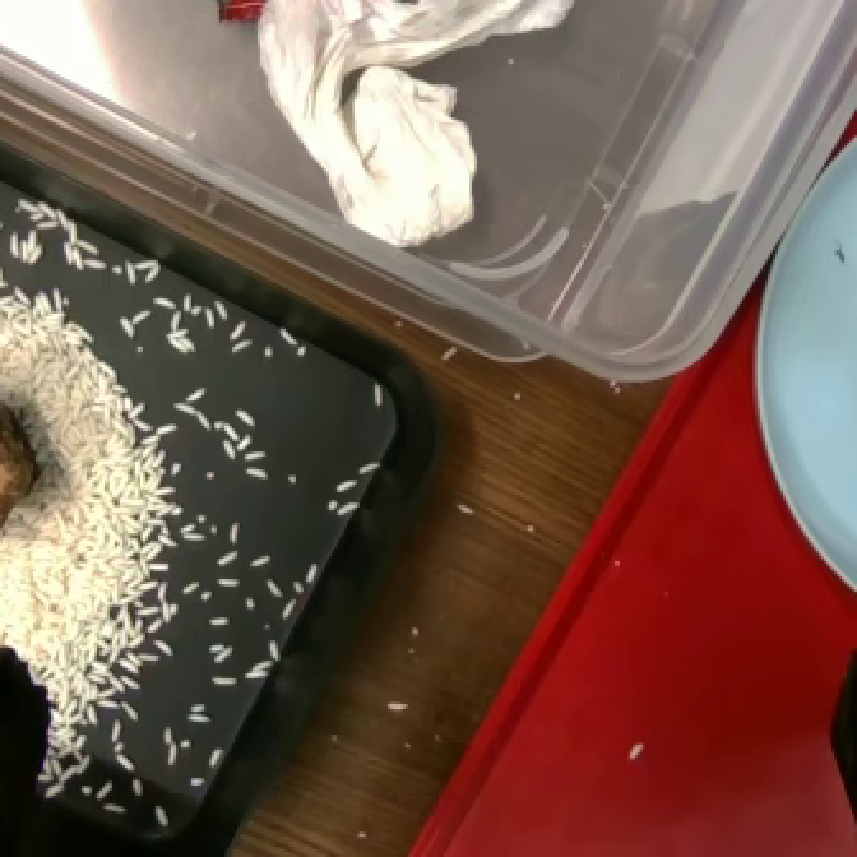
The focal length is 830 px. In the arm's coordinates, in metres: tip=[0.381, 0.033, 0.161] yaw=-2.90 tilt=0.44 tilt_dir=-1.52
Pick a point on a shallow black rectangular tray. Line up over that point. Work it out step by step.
Shallow black rectangular tray: pixel (363, 411)
Where the gripper would land: (389, 495)
Offset right in the picture: about -0.009 m
Offset up in the picture: about 0.027 m
Picture right, in the arm's axes = (cos(yaw), sin(yaw)) = (cos(-2.90), sin(-2.90)) = (-0.971, -0.239)
Picture up, in the arm's axes = (-sin(yaw), cos(yaw)) = (0.239, -0.971)
Move = offset right * picture right + offset up * picture up = -0.009 * (-0.971, -0.239) + 0.027 * (0.239, -0.971) = (0.015, -0.024) m
Goal = tip + move = (0.381, 0.033) + (0.015, -0.024) = (0.396, 0.009) m
Length of the move = sqrt(0.015^2 + (-0.024)^2) = 0.028 m
Already lined up (within 0.02 m)? 0.028 >= 0.02, so no
